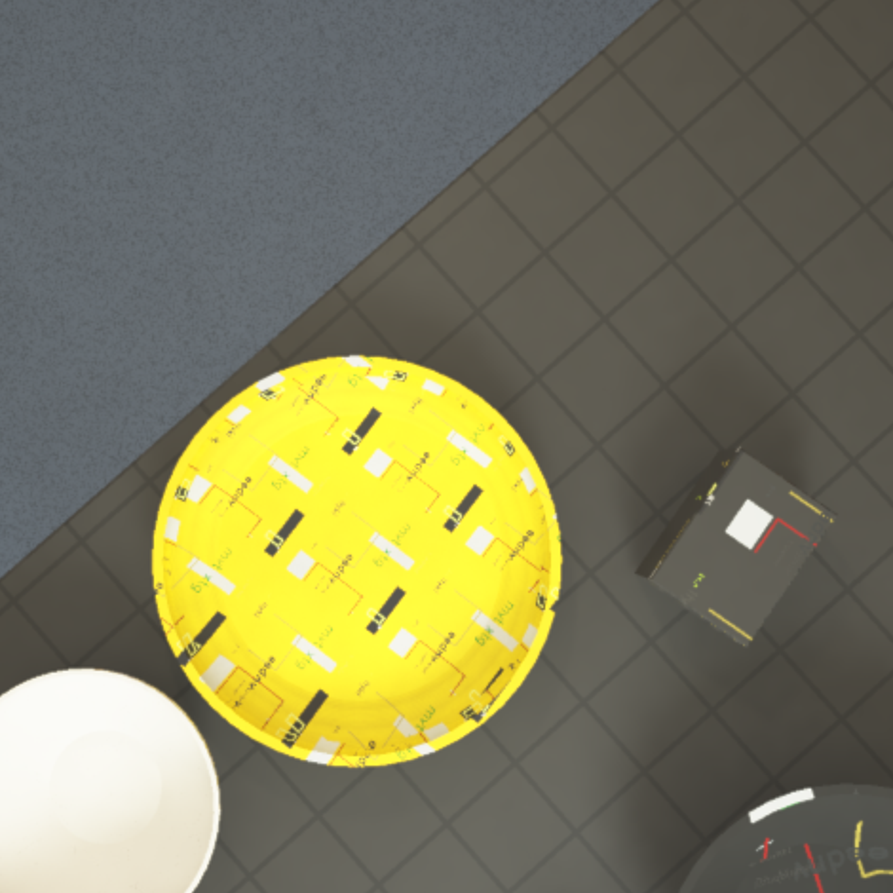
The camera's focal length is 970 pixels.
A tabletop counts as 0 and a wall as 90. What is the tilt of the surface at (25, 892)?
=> 47°
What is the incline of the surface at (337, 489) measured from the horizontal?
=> 0°
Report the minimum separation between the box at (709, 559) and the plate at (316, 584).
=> 3.4 centimeters
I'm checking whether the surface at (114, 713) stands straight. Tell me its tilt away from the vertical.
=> 61°
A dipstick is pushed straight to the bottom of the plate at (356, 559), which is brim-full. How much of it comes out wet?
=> 1.7 centimeters
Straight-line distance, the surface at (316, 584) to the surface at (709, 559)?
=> 16.4 centimeters
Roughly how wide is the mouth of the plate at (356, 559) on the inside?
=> 16.0 centimeters
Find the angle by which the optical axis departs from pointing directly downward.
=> 2°
